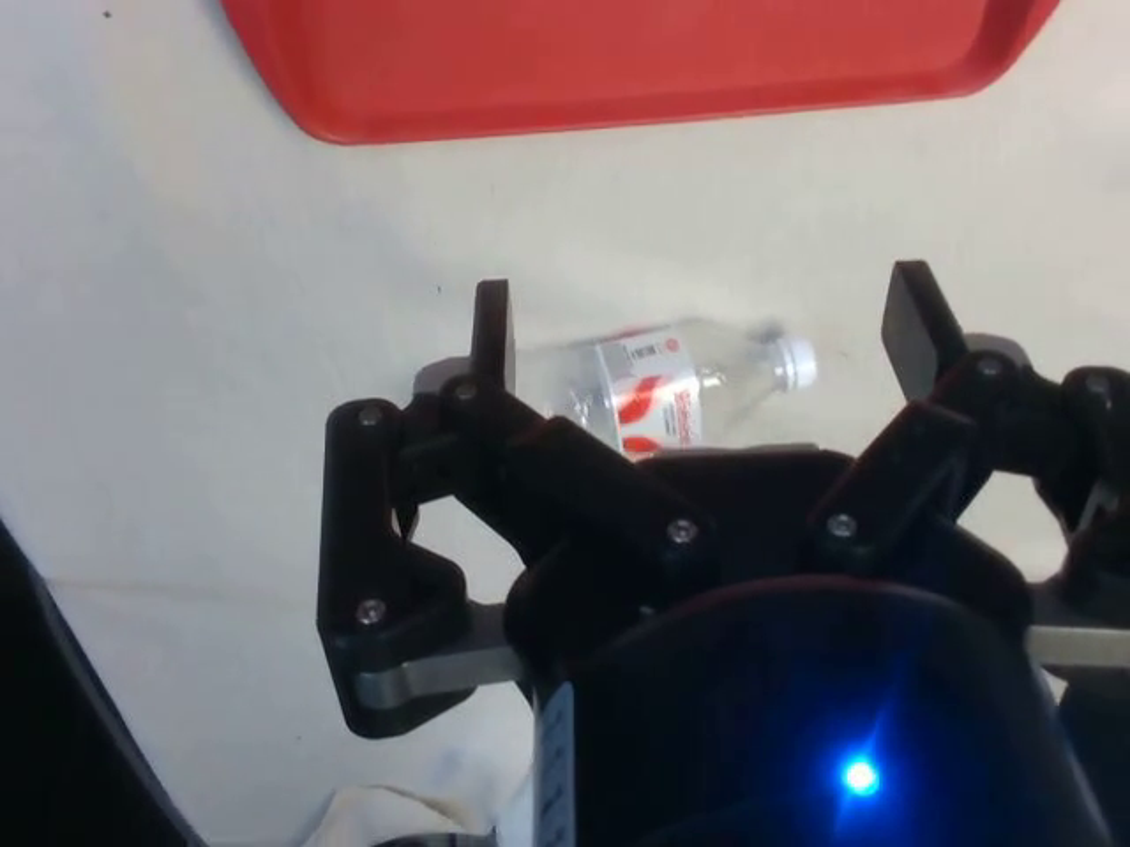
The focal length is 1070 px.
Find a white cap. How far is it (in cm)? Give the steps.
Pixel: (798, 357)
Edges: (793, 336), (801, 386)
Size in pixels = sqrt((801 - 793)**2 + (386 - 336)**2) = 51 px
True size ~ 2.9 cm
Distance from the camera = focal length * true size / size in pixels = 1070 * 2.9 / 51 = 60.8 cm
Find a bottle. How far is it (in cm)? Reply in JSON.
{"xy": [673, 387], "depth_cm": 58.7}
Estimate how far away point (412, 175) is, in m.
0.54
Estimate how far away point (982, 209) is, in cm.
60.6
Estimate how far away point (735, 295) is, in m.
0.62
